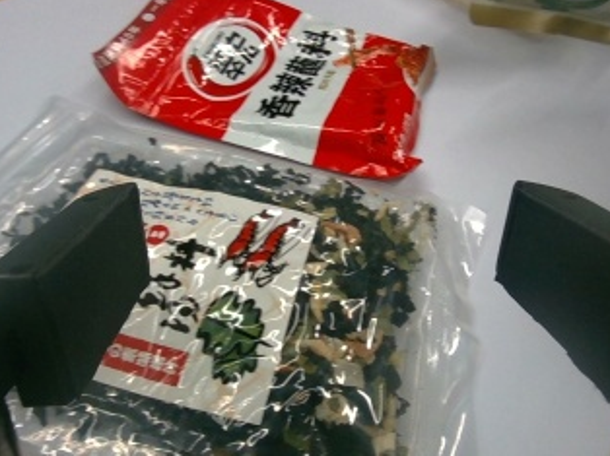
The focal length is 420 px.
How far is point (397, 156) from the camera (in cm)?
25.0
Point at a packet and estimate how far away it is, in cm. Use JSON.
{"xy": [292, 348], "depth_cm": 16.4}
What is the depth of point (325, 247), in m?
0.198
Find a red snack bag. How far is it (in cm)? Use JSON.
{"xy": [259, 76], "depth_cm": 29.8}
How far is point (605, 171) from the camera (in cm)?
27.3
